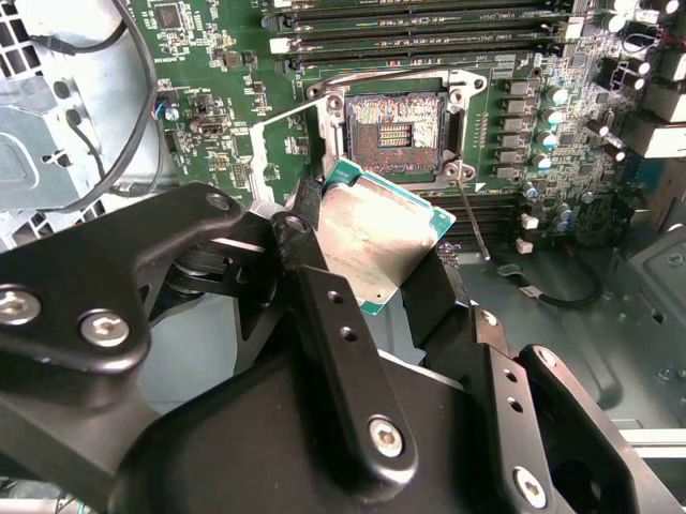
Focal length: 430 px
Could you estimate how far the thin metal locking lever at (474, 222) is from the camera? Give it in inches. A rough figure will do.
10 inches
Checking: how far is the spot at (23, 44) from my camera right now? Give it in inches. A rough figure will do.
9 inches
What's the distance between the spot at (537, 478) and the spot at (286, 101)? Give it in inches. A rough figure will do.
9 inches
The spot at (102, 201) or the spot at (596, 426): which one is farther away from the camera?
the spot at (102, 201)
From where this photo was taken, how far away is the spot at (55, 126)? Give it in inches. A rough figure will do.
7 inches
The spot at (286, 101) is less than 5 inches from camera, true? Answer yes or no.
no
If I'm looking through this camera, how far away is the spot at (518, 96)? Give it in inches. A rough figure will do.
10 inches
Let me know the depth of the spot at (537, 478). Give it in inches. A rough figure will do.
3 inches
